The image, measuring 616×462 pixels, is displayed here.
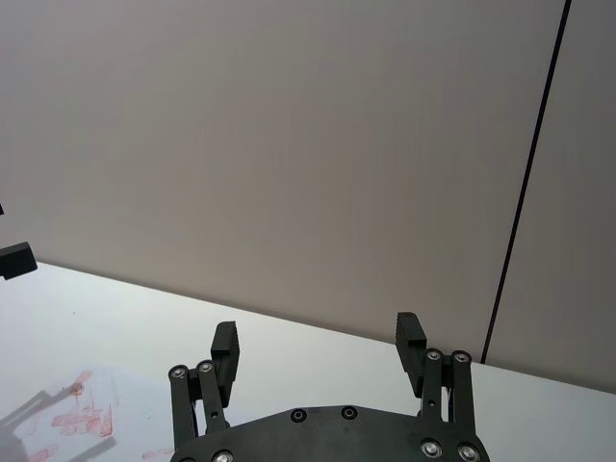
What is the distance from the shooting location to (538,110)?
32.2cm

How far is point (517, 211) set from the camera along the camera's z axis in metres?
0.357

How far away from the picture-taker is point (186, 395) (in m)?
0.132

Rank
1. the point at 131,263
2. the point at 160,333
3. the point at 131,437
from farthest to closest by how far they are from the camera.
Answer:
the point at 131,263
the point at 160,333
the point at 131,437

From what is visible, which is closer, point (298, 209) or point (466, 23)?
point (466, 23)

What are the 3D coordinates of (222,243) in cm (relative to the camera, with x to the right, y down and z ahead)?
(-10.7, 1.6, 48.7)

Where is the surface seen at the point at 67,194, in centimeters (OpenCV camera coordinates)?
(-34.7, -5.3, 54.6)

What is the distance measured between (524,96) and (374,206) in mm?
165

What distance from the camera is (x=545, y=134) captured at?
1.071ft

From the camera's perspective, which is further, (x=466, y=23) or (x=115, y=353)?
(x=115, y=353)

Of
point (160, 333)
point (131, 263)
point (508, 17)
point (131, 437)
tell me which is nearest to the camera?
point (508, 17)

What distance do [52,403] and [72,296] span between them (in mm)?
184

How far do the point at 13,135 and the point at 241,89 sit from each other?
37.5cm

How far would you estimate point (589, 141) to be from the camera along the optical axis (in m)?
0.318

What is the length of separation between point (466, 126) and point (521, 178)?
2.74 inches

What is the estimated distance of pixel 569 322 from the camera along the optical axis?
379 millimetres

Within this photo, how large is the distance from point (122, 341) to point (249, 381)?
170 millimetres

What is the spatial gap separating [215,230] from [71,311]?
8.70 inches

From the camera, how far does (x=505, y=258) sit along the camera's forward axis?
1.237ft

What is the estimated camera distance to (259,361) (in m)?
0.425

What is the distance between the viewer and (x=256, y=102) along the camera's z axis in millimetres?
402

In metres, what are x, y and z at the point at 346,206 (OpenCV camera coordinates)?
(0.044, -0.027, 0.412)

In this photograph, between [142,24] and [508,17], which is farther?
[142,24]
